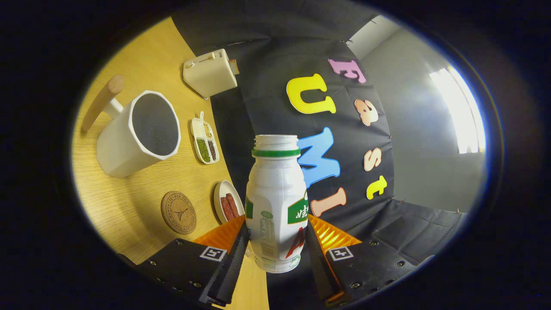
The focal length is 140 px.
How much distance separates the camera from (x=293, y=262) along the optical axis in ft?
0.389

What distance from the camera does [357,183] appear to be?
928mm

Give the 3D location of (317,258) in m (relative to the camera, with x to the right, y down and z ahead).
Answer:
(0.027, 0.079, 0.073)

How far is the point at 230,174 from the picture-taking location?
77.5 cm

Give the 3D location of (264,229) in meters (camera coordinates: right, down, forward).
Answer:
(-0.012, 0.065, 0.102)

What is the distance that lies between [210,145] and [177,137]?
1.180ft

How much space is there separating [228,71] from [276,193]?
0.545 metres

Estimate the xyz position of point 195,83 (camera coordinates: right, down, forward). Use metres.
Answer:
(-0.307, -0.327, 0.377)

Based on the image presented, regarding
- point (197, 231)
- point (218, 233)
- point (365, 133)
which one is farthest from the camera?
point (365, 133)

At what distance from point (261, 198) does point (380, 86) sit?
1621 millimetres

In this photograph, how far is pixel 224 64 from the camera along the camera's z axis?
0.352 metres

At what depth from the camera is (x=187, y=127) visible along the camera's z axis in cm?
34.3

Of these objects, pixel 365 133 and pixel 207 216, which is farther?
pixel 365 133

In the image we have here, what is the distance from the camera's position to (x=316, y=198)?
0.877 meters

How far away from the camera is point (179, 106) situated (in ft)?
1.029

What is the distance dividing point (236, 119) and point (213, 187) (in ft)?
1.789

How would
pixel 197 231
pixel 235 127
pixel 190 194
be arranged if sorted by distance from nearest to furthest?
pixel 197 231 < pixel 190 194 < pixel 235 127

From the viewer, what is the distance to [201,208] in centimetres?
26.4

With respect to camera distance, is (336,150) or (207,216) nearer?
(207,216)

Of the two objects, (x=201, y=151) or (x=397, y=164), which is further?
(x=397, y=164)

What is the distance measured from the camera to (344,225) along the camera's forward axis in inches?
34.87

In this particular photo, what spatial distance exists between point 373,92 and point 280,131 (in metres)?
1.028
